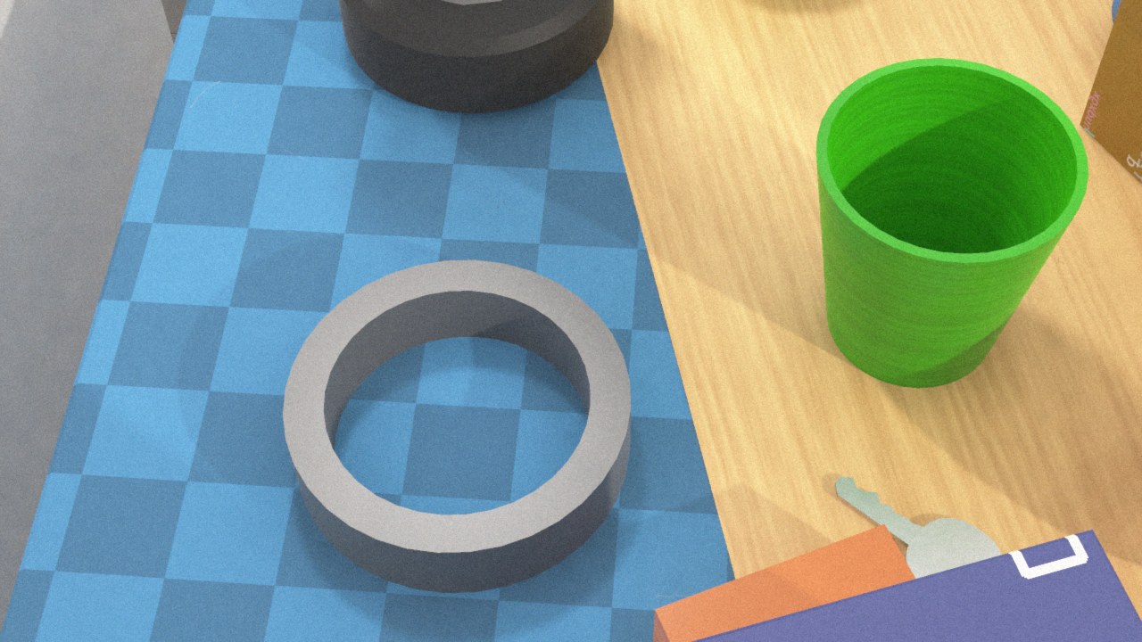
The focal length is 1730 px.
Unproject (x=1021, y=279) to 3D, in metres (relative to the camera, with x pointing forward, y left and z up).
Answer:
(0.470, -0.122, 0.011)

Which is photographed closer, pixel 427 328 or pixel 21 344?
pixel 427 328

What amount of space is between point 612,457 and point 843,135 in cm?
11.3

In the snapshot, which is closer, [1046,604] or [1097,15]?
[1046,604]

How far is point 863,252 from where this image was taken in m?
0.467

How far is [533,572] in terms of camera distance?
48.3cm

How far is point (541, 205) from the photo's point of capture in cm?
56.3

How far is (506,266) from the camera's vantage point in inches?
20.41

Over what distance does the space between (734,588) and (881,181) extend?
139 mm

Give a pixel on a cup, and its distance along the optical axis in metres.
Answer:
(943, 193), 0.525 metres

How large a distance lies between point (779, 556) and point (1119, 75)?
0.640 ft

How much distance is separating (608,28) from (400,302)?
142 millimetres

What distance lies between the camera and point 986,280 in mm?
460

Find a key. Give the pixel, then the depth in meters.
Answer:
(919, 540), 0.486 meters

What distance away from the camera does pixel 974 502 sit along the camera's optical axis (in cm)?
49.6

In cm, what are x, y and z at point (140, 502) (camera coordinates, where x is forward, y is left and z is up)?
(50.1, 12.5, -5.3)

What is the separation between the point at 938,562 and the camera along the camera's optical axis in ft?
1.581

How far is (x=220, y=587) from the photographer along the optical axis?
1.589 feet

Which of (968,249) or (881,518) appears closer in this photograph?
(881,518)
